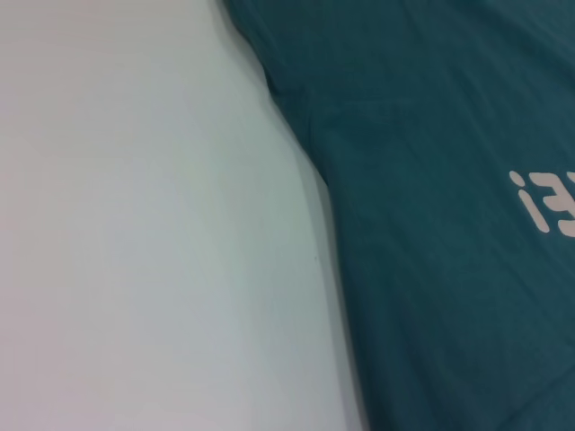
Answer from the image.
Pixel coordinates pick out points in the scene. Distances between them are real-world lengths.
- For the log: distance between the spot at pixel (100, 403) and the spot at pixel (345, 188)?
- 6.5 inches
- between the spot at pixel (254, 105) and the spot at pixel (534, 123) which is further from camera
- the spot at pixel (534, 123)
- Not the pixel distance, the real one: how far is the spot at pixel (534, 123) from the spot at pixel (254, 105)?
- 9.1 inches
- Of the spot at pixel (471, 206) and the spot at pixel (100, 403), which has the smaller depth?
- the spot at pixel (100, 403)
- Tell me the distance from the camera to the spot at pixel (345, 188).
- 11.9 inches
